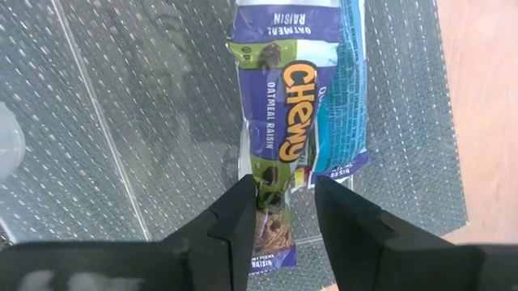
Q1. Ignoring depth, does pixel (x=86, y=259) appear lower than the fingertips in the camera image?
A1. Yes.

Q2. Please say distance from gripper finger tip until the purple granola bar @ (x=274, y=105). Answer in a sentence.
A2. Distance is 0.039 meters.

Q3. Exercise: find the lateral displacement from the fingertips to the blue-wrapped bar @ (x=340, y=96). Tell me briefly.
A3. 0.021 meters to the right, roughly.

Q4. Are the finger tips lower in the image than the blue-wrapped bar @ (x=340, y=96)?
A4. Yes.

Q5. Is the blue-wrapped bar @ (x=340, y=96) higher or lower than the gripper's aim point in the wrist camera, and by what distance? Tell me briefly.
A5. 0.038 meters up in the tool frame.

